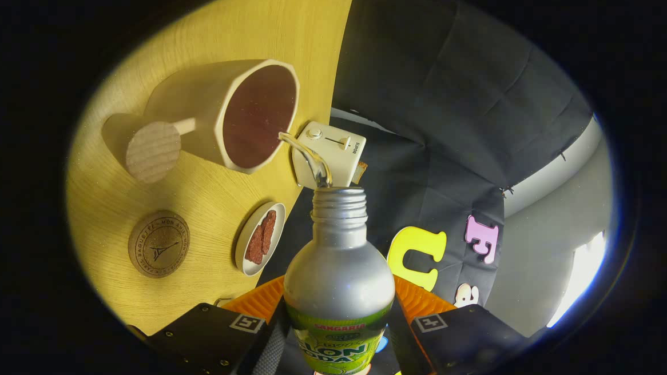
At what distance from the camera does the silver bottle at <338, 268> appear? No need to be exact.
84 millimeters
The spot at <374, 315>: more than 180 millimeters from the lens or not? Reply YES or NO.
NO
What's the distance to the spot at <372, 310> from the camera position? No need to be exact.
76 millimeters
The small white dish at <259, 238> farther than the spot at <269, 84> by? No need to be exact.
232 millimeters
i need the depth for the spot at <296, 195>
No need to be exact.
596 millimeters
